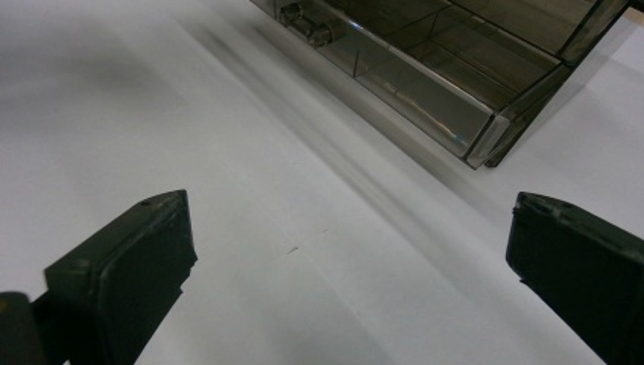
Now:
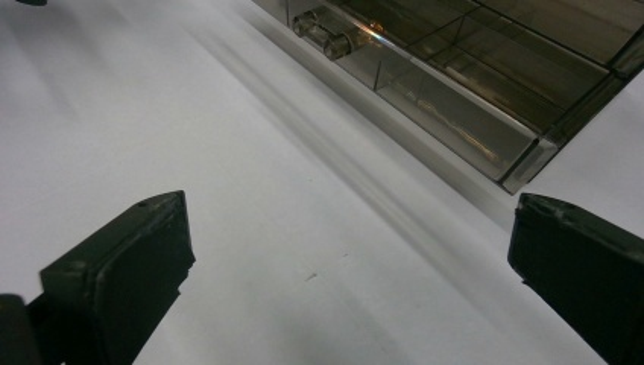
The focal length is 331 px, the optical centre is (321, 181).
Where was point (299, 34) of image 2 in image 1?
[285, 24]
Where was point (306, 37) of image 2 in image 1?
[290, 26]
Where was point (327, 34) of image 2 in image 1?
[310, 24]
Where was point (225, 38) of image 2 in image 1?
[216, 31]
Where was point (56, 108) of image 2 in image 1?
[50, 92]
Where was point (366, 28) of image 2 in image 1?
[347, 18]
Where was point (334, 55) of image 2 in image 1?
[317, 43]
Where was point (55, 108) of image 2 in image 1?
[48, 92]
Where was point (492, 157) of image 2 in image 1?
[458, 135]
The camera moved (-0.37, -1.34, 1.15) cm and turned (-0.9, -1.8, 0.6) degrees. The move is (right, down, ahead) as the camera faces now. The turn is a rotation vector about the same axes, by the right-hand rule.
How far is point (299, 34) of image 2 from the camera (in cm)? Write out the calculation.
In image 1: (285, 24)
Lens distortion: small
Corrected for the turn = (285, 24) rotated by (0.9, 1.8, -0.6) degrees = (294, 18)
Shift in y = 18 − 34 = -16 px
Pixels from centre = 18 − 181 = -163 px
Depth = (focal length × move down − pixels from centre × move ahead) / shift = (331 × (-1.34) − (-163) × 1.15) / (-16) = (-443.54 − (-187.45)) / (-16) = -256.09 / (-16) = 16.0 cm
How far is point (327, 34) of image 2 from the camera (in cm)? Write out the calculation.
In image 1: (310, 24)
Lens distortion: small
Corrected for the turn = (310, 24) rotated by (0.9, 1.8, -0.6) degrees = (319, 18)
Shift in y = 18 − 34 = -16 px
Pixels from centre = 18 − 181 = -163 px
Depth = (focal length × move down − pixels from centre × move ahead) / shift = (331 × (-1.34) − (-163) × 1.15) / (-16) = (-443.54 − (-187.45)) / (-16) = -256.09 / (-16) = 16.0 cm
